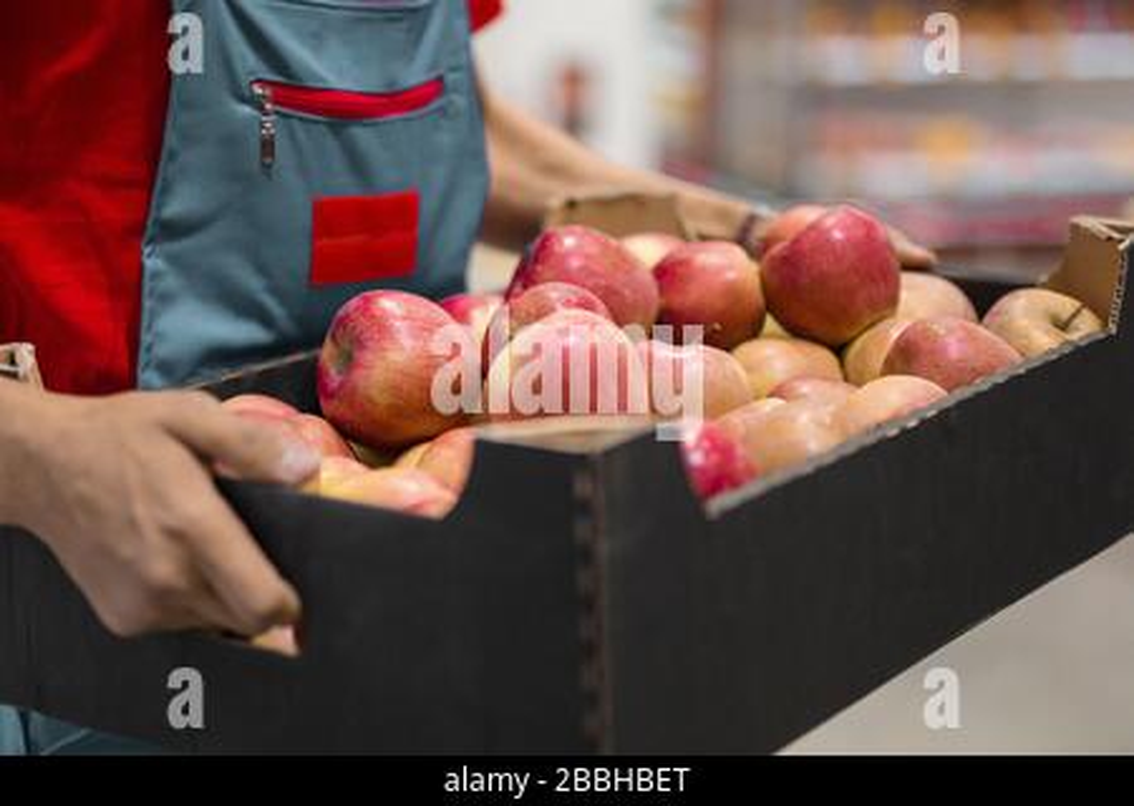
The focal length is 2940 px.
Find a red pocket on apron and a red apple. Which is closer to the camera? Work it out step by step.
Red pocket on apron: at (364, 238), depth ≈ 159.4 cm
Red apple: at (389, 368), depth ≈ 139.1 cm
Depths: 139.1 < 159.4
Answer: red apple
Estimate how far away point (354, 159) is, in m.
1.578
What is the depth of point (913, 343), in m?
1.454
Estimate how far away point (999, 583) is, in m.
1.375
